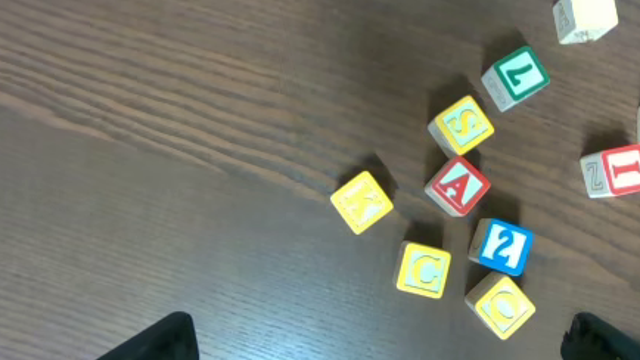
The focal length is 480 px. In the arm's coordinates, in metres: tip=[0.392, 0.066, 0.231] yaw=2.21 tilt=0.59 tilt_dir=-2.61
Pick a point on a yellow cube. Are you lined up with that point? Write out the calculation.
Yellow cube: at (362, 201)
Spot straight below the gripper: (349, 264)
Error right in the picture ≈ 0.006 m
Error up in the picture ≈ 0.042 m
Picture right, in the arm's axes = (cos(yaw), sin(yaw)) = (cos(2.21), sin(2.21)) = (-0.597, 0.803)
Picture up, in the arm's axes = (-sin(yaw), cos(yaw)) = (-0.803, -0.597)
Move = error right × picture right + error up × picture up = 0.006 × (-0.597, 0.803) + 0.042 × (-0.803, -0.597) = (-0.037, -0.020) m
Goal = tip + move = (0.392, 0.066) + (-0.037, -0.020) = (0.355, 0.046) m
Distance to move = √((-0.037)² + (-0.020)²) = 0.042 m
Lined up (within 0.02 m)? 0.042 ≥ 0.02, so no
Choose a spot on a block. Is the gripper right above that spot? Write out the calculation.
Block: at (584, 9)
Spot straight below the gripper: (349, 264)
Error right in the picture ≈ 0.156 m
Error up in the picture ≈ 0.173 m
Picture right, in the arm's axes = (cos(yaw), sin(yaw)) = (cos(2.21), sin(2.21)) = (-0.597, 0.803)
Picture up, in the arm's axes = (-sin(yaw), cos(yaw)) = (-0.803, -0.597)
Move = error right × picture right + error up × picture up = 0.156 × (-0.597, 0.803) + 0.173 × (-0.803, -0.597) = (-0.232, 0.022) m
Goal = tip + move = (0.392, 0.066) + (-0.232, 0.022) = (0.160, 0.088) m
Distance to move = √((-0.232)² + 0.022²) = 0.233 m
Lined up (within 0.02 m)? 0.233 ≥ 0.02, so no
